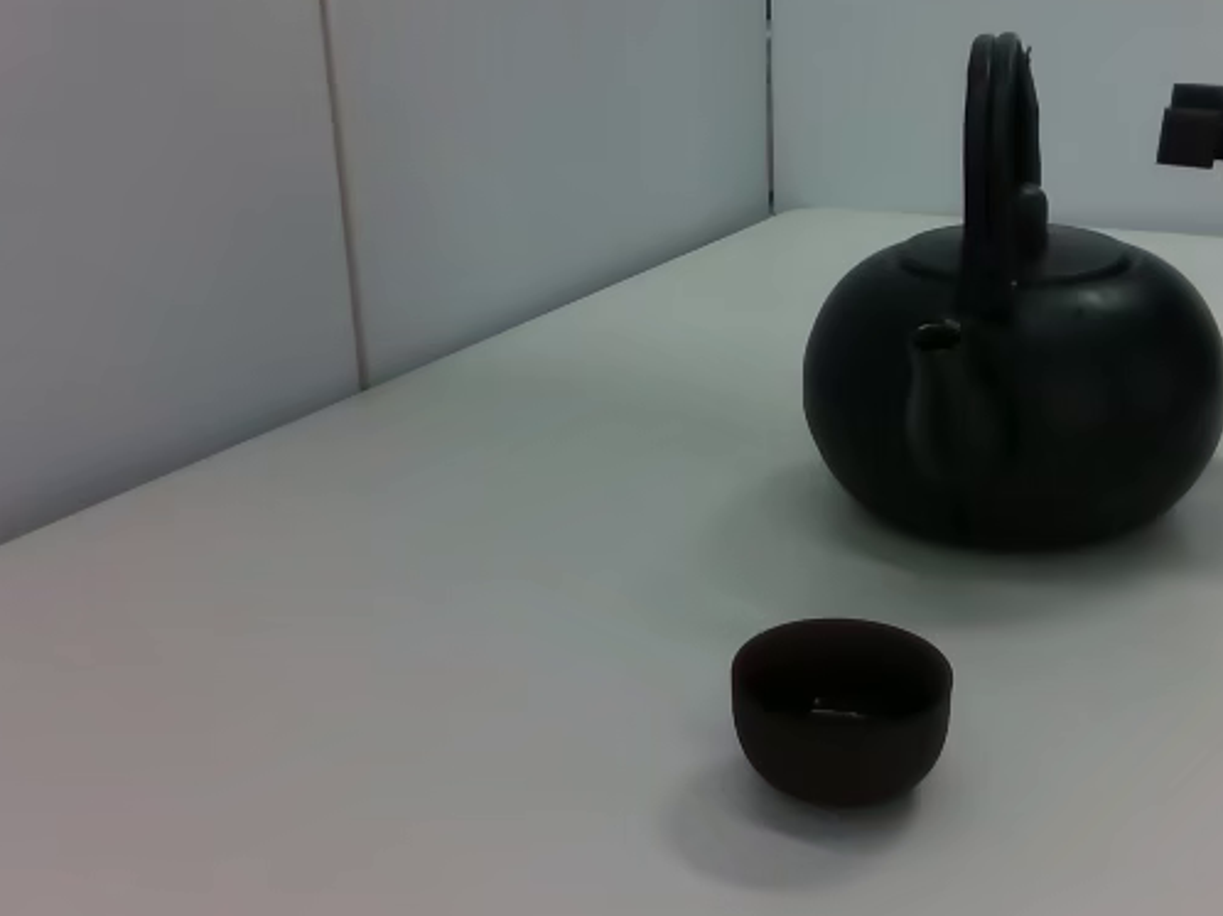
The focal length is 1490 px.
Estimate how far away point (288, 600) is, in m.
0.461
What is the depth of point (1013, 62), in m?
0.447
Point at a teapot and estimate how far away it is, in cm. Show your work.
Pixel: (1020, 376)
Edge pixels: (820, 452), (1120, 241)
Size in the image = sqrt((1120 - 820)**2 + (452 - 241)**2) = 367 px
Physical size ~ 11.5 cm
Depth = focal length * physical size / size in the image = 1490 * 11.5 / 367 = 46.7 cm
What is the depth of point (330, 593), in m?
0.466
